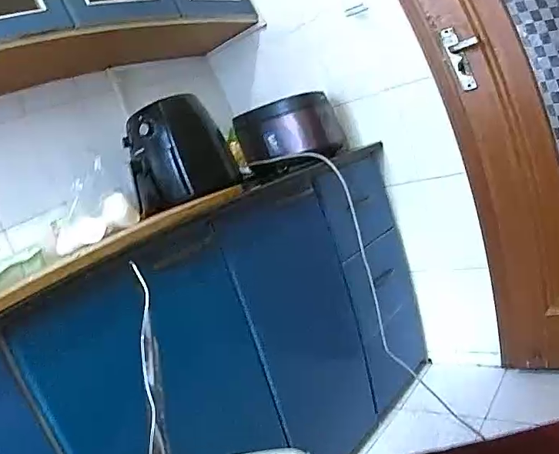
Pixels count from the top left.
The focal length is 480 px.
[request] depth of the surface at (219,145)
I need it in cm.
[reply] That's 124.1 cm.
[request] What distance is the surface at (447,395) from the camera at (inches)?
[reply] It's roughly 55.4 in from the lens.
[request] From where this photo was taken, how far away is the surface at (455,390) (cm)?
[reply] About 142.1 cm.
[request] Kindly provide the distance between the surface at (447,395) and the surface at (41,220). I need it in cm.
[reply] They're about 133.9 cm apart.
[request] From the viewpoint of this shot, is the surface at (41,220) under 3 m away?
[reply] Yes.
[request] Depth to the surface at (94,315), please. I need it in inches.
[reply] I'd estimate 28.3 in.
